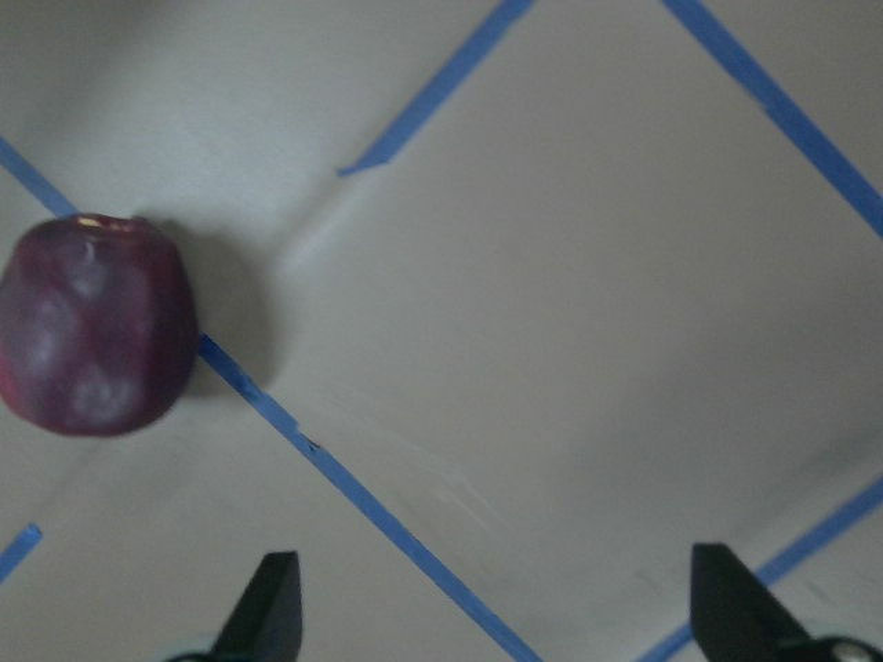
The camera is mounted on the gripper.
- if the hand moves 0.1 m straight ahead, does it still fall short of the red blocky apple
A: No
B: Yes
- A
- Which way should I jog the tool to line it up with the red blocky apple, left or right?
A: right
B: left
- B
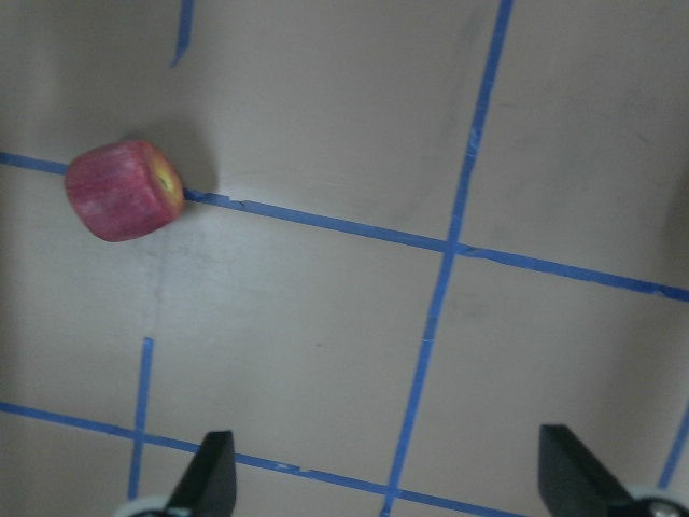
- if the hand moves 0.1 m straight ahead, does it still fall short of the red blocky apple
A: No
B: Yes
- B
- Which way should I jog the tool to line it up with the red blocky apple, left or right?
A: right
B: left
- B
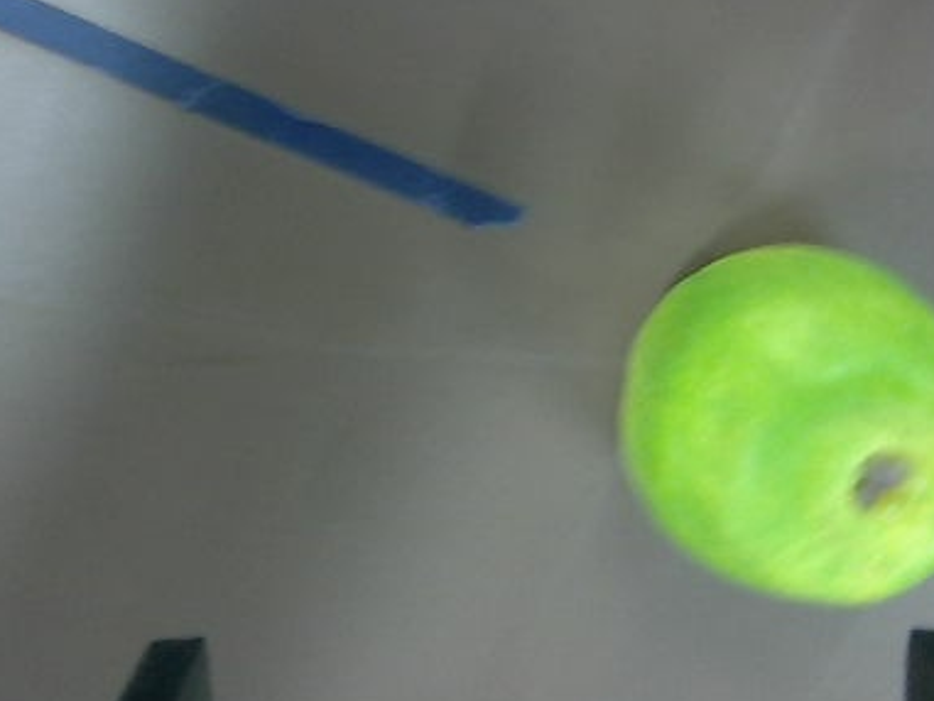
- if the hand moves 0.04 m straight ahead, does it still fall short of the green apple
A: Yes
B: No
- A
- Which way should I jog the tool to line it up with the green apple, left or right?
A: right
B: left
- A
